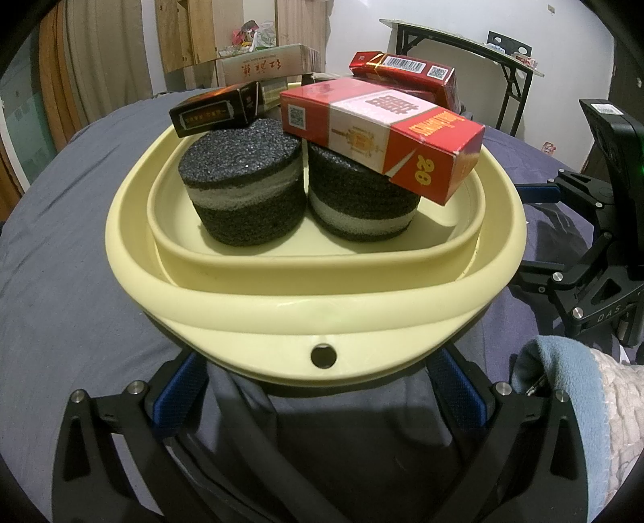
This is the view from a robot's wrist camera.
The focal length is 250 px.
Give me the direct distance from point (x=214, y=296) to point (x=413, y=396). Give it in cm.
9.3 cm

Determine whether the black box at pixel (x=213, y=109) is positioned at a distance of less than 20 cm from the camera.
Yes

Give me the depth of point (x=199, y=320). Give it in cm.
7.4 cm

